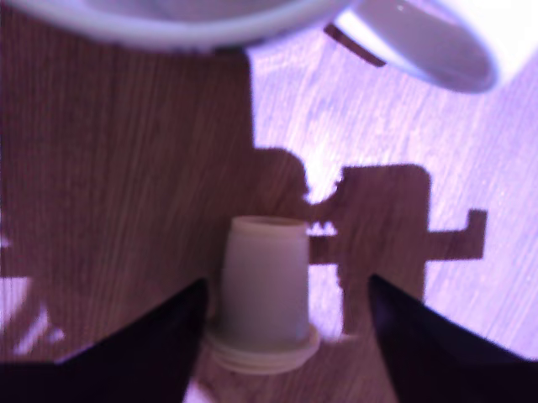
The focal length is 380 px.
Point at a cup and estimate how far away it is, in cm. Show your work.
Location: (262, 333)
Edge pixels: (263, 217), (263, 373)
Apparent span = 373 - 217 = 156 px
Real span ≈ 4.8 cm
Distance from the camera = focal length * real span / apparent span = 380 * 4.8 / 156 = 11.7 cm
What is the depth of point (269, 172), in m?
0.13
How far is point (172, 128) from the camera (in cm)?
12.3
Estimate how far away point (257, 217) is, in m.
0.13
